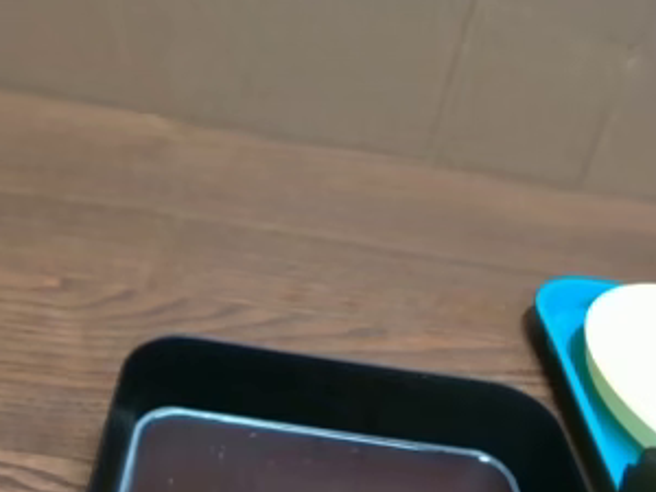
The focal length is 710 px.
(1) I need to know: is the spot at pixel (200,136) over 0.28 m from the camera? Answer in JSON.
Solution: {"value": true}
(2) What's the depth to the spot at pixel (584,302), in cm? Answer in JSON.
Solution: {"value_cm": 47.2}
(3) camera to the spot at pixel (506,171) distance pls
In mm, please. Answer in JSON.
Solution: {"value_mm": 651}
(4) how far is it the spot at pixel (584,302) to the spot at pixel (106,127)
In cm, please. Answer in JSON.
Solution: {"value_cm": 37.7}
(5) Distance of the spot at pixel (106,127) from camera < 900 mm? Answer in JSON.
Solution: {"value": true}
